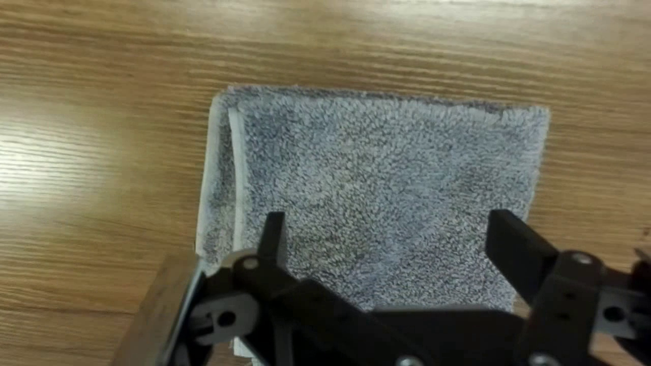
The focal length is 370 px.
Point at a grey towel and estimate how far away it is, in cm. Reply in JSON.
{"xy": [387, 169], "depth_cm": 22.9}
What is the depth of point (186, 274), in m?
0.105
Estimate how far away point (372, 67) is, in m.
0.221
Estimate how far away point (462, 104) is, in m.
0.219
